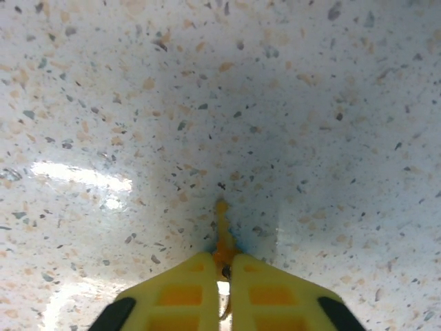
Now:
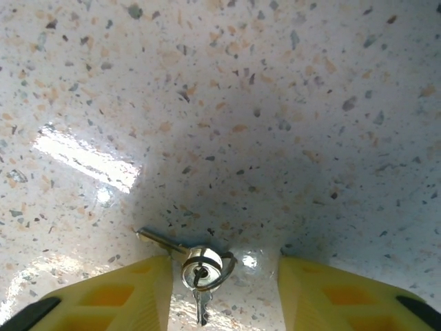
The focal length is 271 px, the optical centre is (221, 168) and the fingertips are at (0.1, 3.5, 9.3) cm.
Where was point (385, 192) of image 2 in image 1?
[391, 100]
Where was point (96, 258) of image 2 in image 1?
[112, 242]
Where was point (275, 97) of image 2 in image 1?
[255, 23]
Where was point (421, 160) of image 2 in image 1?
[422, 56]
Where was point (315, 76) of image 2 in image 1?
out of view
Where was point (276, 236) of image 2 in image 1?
[290, 175]
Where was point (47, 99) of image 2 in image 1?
[18, 83]
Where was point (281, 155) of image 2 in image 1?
[275, 86]
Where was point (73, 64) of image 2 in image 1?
[35, 37]
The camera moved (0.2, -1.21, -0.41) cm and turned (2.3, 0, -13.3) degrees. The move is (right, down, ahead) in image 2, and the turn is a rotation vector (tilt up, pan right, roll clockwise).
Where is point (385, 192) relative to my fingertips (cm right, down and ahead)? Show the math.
Match in image 1: (391, 100)
Lens distortion: small
Corrected for the turn = (391, 100) rotated by (-2.3, 0, 13.3) degrees = (400, 152)
Parallax in y = 152 - 192 = -40 px
Pixels from centre = 152 - 168 = -16 px
Depth = (focal length * move down - pixels from centre * move ahead) / parallax = (271 * (-1.21) - (-16) * (-0.41)) / (-40) = (-327.91 - 6.56) / (-40) = -334.47 / (-40) = 8.4 cm
Right of the camera = (x - centre x) * depth / focal length = (385 - 221) * 8.4 / 271 = 5.1 cm
Down from the camera = (y - centre y) * depth / focal length = (192 - 168) * 8.4 / 271 = 0.7 cm
From the fingertips = (right, down, depth) - fingertips = (5.1, 0.7, 8.4) - (0.1, 3.5, 9.3) = (5.0, -2.8, -0.9) cm
Would the fingertips close on that exact spot? no
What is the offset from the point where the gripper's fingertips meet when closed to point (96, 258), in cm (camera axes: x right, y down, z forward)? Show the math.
Match in image 1: (112, 242)
Lens distortion: small
Corrected for the turn = (112, 242) rotated by (-2.3, 0, 13.3) degrees = (95, 226)
Parallax in y = 226 - 258 = -32 px
Pixels from centre = 226 - 168 = 58 px
Depth = (focal length * move down - pixels from centre * move ahead) / parallax = (271 * (-1.21) - 58 * (-0.41)) / (-32) = (-327.91 - (-23.78)) / (-32) = -304.13 / (-32) = 9.5 cm
Right of the camera = (x - centre x) * depth / focal length = (96 - 221) * 9.5 / 271 = -4.4 cm
Down from the camera = (y - centre y) * depth / focal length = (258 - 168) * 9.5 / 271 = 3.2 cm
From the fingertips = (right, down, depth) - fingertips = (-4.4, 3.2, 9.5) - (0.1, 3.5, 9.3) = (-4.5, -0.3, 0.2) cm
Would the fingertips close on that exact spot? maybe
